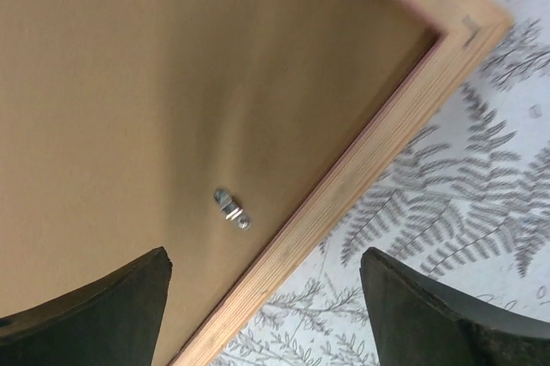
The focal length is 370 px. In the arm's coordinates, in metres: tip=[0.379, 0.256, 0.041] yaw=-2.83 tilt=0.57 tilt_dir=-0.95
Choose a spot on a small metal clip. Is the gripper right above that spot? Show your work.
Small metal clip: pixel (233, 211)
Spot straight below the gripper: (278, 223)
Offset right in the image ~ -0.022 m
Offset up in the image ~ 0.005 m
Image right, in the arm's axes = (cos(yaw), sin(yaw)) = (cos(-2.83), sin(-2.83)) = (-0.952, -0.307)
Image up, in the arm's axes = (-sin(yaw), cos(yaw)) = (0.307, -0.952)
Move = offset right * image right + offset up * image up = -0.022 * (-0.952, -0.307) + 0.005 * (0.307, -0.952) = (0.022, 0.002) m
Goal = tip + move = (0.379, 0.256) + (0.022, 0.002) = (0.401, 0.258) m
Distance to move = sqrt(0.022**2 + 0.002**2) = 0.022 m
Lined up (within 0.02 m)? 0.022 >= 0.02, so no
